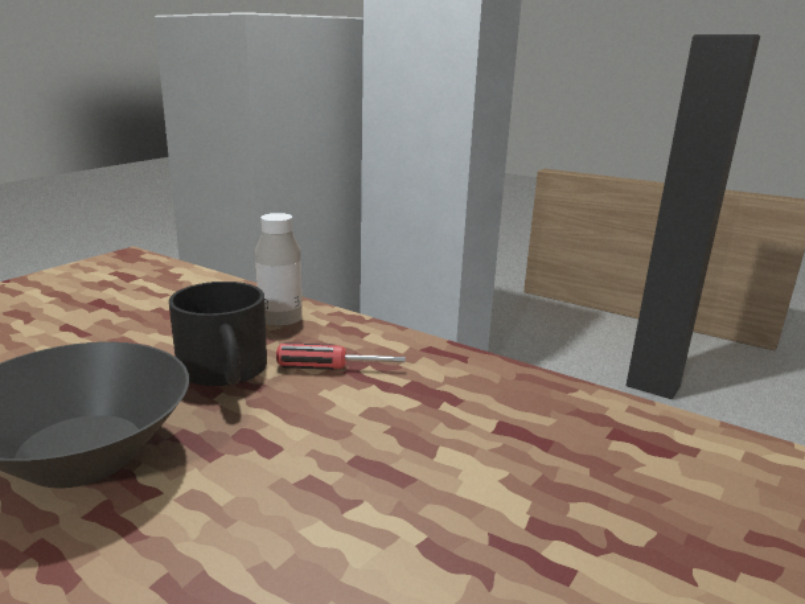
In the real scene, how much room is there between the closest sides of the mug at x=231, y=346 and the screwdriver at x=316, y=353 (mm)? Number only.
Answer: 10
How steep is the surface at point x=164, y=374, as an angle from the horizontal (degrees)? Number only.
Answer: 52
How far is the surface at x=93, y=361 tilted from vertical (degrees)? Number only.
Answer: 38
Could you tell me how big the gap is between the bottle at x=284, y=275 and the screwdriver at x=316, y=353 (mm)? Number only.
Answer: 78
